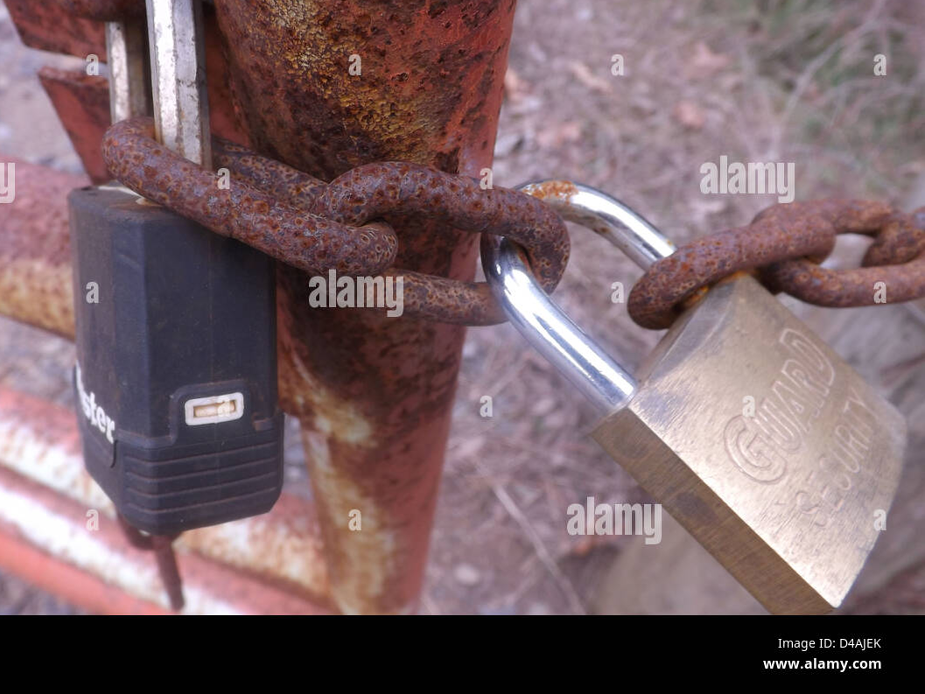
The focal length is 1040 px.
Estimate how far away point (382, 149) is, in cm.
14.6
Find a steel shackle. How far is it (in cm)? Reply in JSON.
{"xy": [549, 314], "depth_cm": 15.7}
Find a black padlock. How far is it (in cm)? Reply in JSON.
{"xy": [174, 363], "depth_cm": 15.3}
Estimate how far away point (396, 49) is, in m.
0.134
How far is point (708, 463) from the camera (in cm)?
16.2
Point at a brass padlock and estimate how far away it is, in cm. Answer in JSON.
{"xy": [728, 421], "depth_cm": 16.5}
